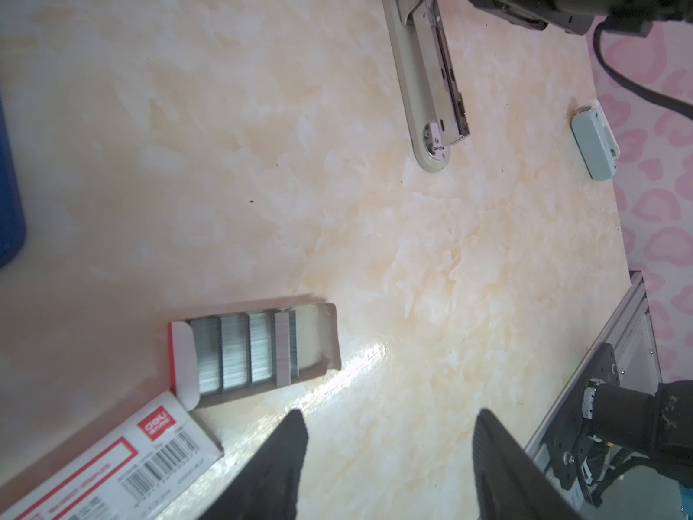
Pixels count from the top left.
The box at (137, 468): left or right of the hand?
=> Left
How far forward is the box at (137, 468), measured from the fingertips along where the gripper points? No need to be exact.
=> 0.01 meters
